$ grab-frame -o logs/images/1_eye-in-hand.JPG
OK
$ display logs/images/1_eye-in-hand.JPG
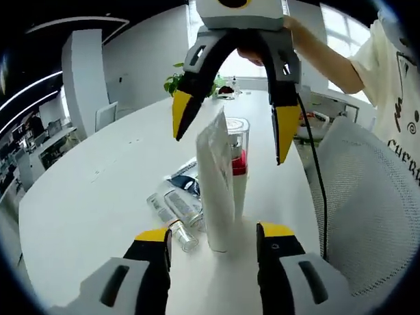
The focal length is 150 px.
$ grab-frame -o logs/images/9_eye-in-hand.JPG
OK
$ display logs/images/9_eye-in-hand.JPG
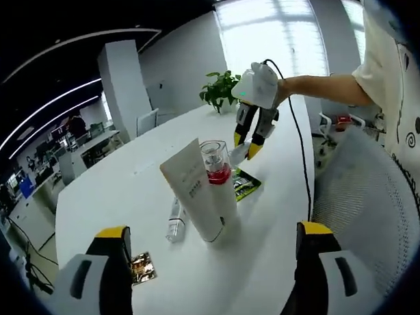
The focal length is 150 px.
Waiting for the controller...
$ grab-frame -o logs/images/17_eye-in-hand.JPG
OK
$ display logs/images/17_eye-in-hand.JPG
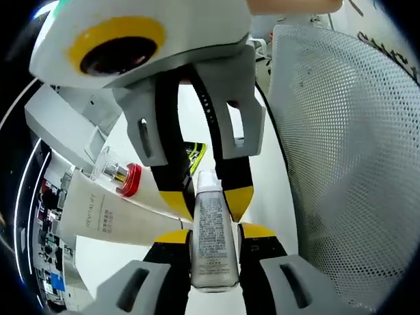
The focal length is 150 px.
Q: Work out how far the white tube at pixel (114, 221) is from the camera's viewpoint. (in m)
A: 0.11
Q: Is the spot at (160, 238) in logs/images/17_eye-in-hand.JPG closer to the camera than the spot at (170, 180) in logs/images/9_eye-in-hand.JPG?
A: yes
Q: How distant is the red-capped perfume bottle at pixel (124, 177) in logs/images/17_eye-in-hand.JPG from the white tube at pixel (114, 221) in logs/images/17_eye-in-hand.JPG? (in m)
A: 0.05
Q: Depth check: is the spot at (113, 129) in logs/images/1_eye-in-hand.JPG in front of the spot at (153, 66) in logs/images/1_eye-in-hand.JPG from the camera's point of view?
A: yes
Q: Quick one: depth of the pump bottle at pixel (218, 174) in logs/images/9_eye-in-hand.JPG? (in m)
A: 0.20
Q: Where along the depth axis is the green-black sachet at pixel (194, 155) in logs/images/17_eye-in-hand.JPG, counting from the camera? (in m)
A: 0.30
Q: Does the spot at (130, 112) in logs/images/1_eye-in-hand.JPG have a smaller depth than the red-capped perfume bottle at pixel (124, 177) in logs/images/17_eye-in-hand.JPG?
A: no
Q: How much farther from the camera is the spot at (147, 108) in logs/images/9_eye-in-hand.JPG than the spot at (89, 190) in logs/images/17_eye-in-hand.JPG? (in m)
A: 2.66
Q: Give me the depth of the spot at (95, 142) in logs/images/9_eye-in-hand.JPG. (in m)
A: 1.89
